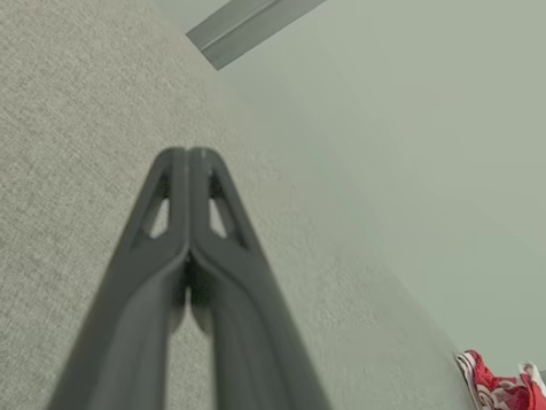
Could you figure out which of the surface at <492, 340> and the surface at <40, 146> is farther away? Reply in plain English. That would be the surface at <492, 340>.
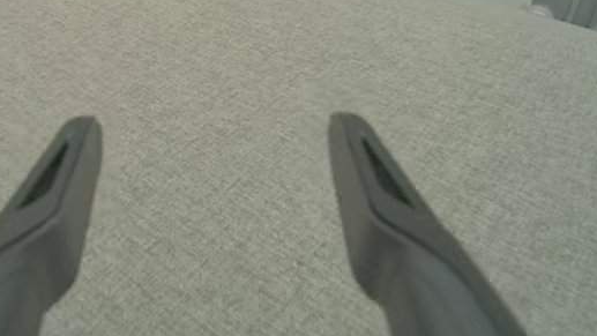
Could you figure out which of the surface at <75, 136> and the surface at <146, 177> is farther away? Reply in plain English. That would be the surface at <146, 177>.
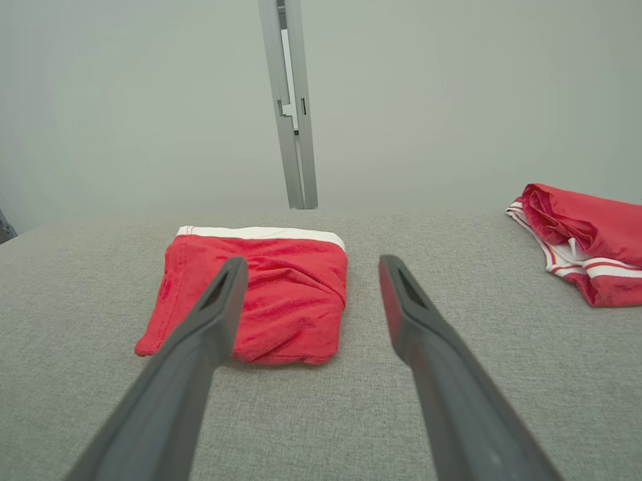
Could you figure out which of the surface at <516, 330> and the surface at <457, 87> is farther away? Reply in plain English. That would be the surface at <457, 87>.
